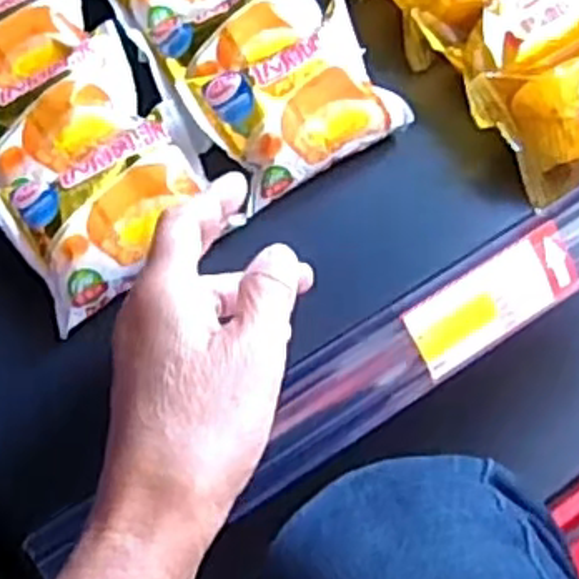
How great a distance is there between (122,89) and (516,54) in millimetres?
208

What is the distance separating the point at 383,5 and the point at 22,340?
0.265m

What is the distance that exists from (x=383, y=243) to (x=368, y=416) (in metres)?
0.087

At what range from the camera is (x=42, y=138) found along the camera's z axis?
0.478 m

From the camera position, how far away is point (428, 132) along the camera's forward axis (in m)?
0.504

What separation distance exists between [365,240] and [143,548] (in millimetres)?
222

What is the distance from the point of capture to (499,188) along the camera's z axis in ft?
1.607

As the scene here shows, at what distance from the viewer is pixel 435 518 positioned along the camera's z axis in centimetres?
35.6

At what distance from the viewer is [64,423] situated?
1.472 feet

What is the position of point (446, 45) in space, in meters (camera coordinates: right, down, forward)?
(0.085, -0.131, 0.503)

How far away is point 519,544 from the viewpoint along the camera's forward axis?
1.212 ft

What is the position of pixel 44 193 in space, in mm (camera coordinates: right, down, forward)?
(-117, -46, 458)

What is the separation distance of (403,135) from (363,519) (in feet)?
0.732

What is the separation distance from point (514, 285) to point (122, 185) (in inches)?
7.85

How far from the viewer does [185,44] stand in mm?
505

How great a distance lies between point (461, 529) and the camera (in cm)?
35.4

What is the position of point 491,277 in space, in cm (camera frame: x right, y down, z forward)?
(10.0, -0.7, 47.1)

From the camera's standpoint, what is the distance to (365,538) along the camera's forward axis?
0.354 m
